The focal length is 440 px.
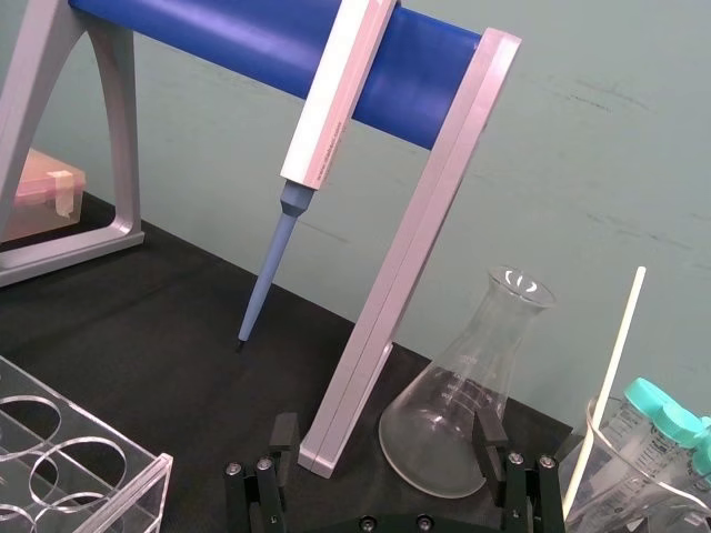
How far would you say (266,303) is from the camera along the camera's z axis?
1.412 feet

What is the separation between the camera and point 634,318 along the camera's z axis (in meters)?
0.599

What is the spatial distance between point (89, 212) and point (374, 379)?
1.176 ft

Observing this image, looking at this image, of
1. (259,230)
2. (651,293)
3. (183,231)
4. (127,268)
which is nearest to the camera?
(127,268)

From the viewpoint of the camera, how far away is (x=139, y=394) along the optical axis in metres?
0.287

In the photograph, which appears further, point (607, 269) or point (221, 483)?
point (607, 269)

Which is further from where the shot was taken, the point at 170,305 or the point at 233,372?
the point at 170,305

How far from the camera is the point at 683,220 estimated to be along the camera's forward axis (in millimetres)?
543

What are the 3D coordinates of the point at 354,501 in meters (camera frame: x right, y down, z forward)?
(-0.003, 0.141, 0.269)

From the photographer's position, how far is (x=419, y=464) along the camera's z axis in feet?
0.929

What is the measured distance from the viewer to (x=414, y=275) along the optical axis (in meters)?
0.249

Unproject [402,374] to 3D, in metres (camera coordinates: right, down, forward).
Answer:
(0.039, 0.092, 0.398)

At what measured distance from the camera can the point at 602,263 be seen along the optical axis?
59.1 centimetres

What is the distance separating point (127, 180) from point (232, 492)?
1.146ft

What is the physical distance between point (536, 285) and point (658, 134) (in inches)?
15.61

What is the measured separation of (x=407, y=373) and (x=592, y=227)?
357 mm

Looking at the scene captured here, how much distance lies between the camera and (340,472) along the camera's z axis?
0.931 feet

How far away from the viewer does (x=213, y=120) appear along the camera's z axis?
725 mm

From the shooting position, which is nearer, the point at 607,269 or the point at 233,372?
the point at 233,372

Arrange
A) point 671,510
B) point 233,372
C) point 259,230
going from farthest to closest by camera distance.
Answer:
point 259,230
point 233,372
point 671,510

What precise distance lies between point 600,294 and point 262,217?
0.539m

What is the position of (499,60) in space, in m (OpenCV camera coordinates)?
(0.075, -0.115, 0.233)

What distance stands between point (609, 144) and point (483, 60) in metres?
0.398
